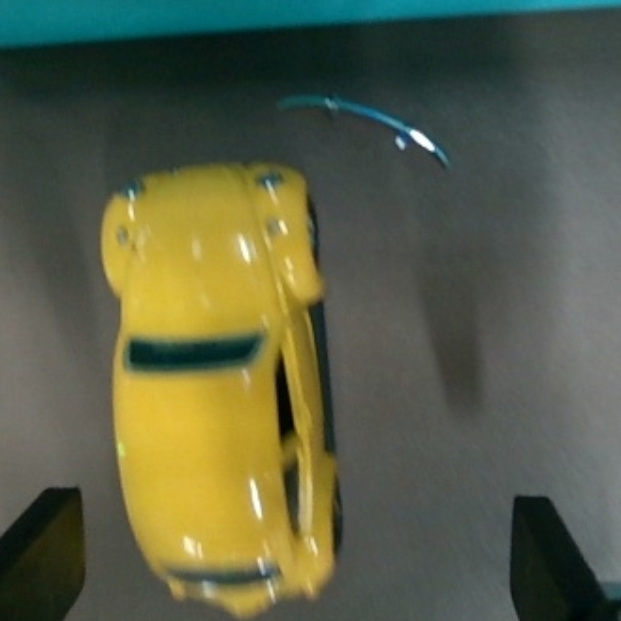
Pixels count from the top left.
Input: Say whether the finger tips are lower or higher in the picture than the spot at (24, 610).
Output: Higher.
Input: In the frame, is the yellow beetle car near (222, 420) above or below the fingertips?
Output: Above.
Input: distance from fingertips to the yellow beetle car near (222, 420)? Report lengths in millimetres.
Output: ~38 millimetres.
